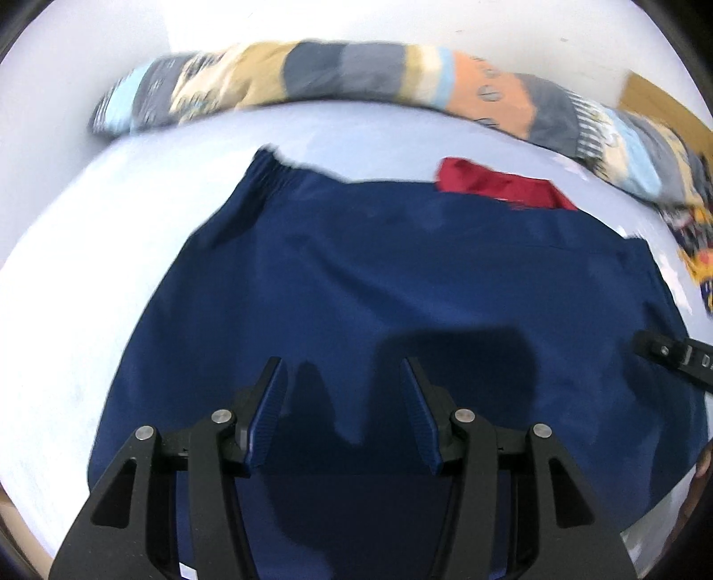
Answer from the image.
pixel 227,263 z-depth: 7.0 inches
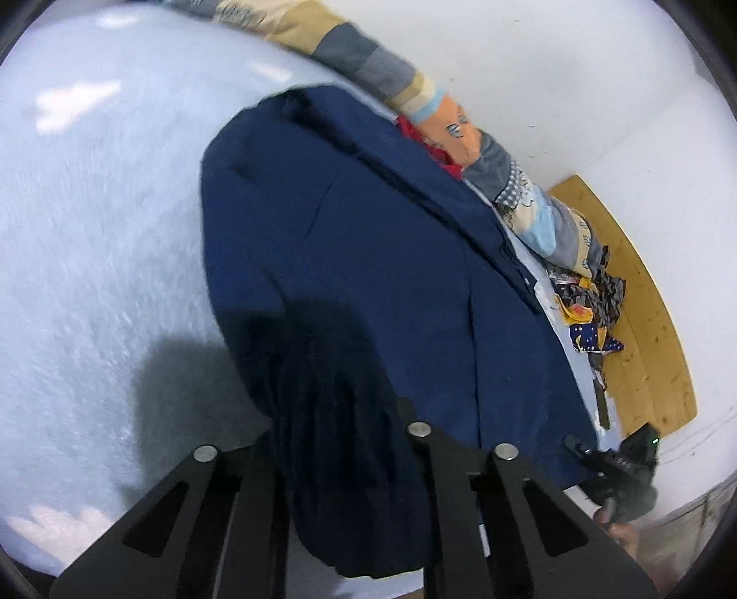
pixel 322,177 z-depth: 8.6 inches
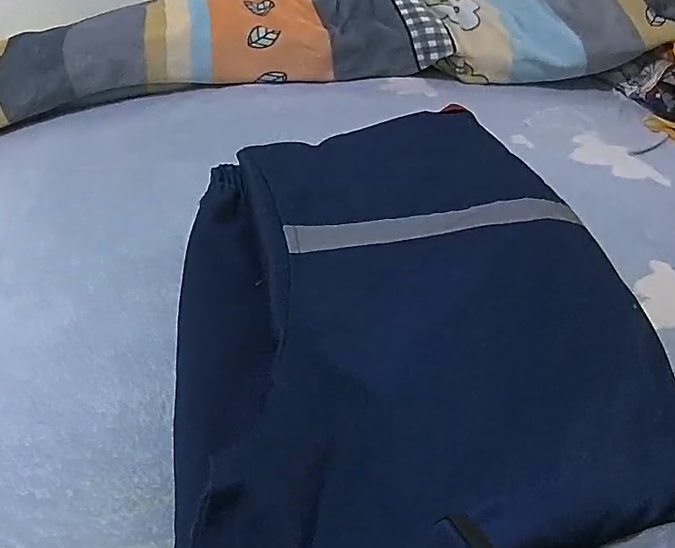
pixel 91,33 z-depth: 25.8 inches
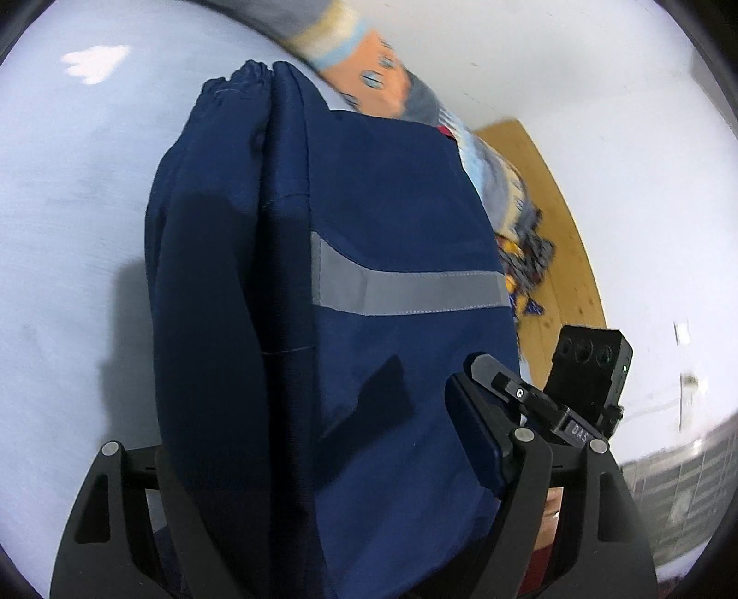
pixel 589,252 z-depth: 33.0 inches
